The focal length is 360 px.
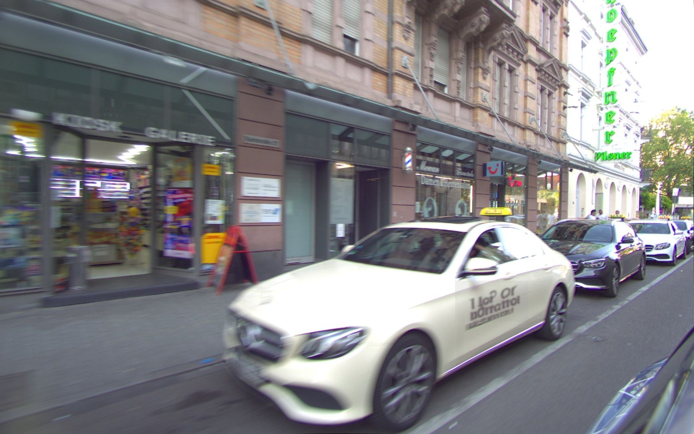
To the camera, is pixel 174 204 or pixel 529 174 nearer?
pixel 174 204

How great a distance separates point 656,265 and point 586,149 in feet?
38.6

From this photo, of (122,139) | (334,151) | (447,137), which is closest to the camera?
(122,139)

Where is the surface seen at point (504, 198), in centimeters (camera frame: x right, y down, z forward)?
(668, -56, 1477)

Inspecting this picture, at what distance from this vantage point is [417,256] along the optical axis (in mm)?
4784

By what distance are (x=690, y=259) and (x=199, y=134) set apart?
53.8 feet

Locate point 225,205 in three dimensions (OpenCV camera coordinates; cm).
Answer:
(-226, -14, 690)

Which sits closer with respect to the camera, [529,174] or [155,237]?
[155,237]

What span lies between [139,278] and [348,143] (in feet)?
17.3

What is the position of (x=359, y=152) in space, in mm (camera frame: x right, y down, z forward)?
(421, -1415, 8808)

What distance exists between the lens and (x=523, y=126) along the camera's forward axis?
15.4 meters

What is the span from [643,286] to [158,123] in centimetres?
1007

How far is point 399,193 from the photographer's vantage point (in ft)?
31.9

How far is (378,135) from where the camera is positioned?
9242 mm

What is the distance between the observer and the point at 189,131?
20.1 ft

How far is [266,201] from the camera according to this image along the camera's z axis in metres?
7.08

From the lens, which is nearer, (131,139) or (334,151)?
(131,139)

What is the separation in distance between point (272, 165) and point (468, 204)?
8038 mm

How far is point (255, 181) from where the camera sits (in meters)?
6.95

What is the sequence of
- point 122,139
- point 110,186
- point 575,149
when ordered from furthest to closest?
point 575,149 → point 110,186 → point 122,139

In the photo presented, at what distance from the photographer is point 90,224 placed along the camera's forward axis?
24.1ft

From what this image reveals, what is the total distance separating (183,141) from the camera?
20.9ft

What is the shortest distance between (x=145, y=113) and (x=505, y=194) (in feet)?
48.1
